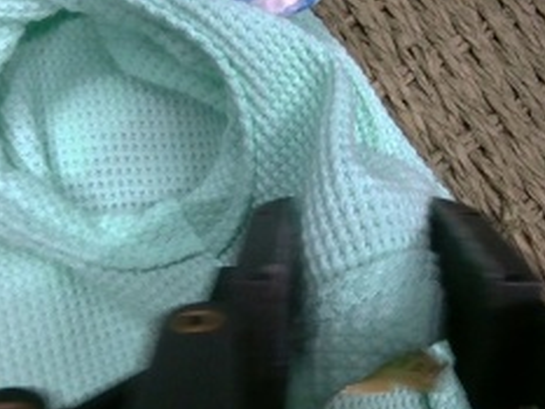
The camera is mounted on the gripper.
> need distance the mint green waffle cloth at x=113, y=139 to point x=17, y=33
27 mm
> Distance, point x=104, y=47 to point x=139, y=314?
58 mm
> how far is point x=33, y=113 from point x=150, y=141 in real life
25 mm
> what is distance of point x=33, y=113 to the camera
114 mm
